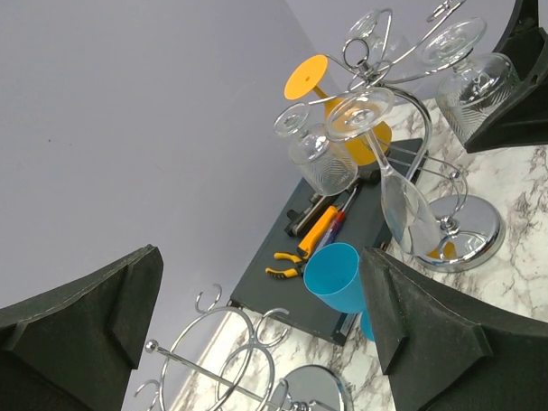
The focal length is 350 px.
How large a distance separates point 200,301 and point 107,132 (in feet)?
1.283

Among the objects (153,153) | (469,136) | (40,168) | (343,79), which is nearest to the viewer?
(469,136)

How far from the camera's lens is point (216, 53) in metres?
0.777

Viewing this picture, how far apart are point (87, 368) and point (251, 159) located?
765 mm

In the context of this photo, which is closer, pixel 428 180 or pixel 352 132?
pixel 352 132

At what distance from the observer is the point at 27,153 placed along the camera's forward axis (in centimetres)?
56.6

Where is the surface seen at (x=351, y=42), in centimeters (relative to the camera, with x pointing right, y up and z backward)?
(10.2, 21.4, -46.4)

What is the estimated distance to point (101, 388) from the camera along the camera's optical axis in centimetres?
10.2

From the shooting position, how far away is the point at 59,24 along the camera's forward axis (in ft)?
1.927

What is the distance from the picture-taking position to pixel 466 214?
0.572 meters

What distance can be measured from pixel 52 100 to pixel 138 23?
0.220m

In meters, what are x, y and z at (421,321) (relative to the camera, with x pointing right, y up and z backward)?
(0.039, -0.031, -0.094)

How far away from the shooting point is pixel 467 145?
340mm

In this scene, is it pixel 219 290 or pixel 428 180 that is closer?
pixel 428 180

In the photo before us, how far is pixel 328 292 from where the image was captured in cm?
50.8

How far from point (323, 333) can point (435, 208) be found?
0.966 feet

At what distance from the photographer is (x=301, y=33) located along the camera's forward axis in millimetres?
932

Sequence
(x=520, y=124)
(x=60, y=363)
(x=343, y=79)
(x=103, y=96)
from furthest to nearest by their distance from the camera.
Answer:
(x=343, y=79) → (x=103, y=96) → (x=520, y=124) → (x=60, y=363)

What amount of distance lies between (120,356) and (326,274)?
0.426m

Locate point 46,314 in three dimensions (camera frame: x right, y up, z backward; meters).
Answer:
(-0.051, -0.025, -0.079)

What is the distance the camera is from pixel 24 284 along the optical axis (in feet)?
1.856

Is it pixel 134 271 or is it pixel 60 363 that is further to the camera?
pixel 134 271

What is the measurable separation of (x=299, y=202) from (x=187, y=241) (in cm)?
27.1
